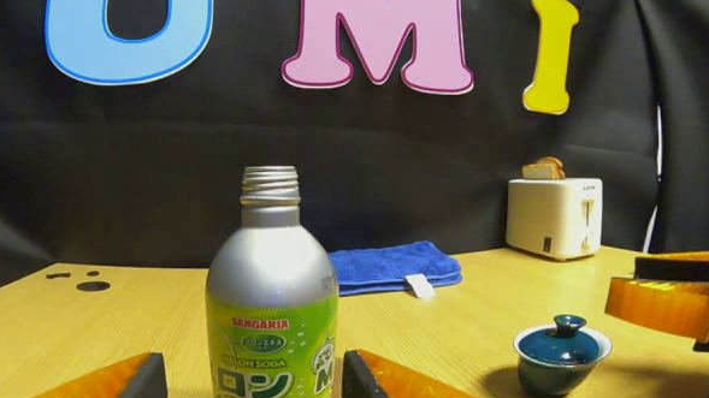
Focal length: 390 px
Estimate the distance from the camera to pixel (86,247). (in inches) Number only.
20.2

What distance separates pixel (9,102) from pixel (86,247) in inches? Number only.
12.3

For this image, is pixel (303,21) less than 10 inches away from the camera? (yes/no)
no

I need to know which is nearer the camera, pixel (342,271) or pixel (21,325).
pixel (21,325)

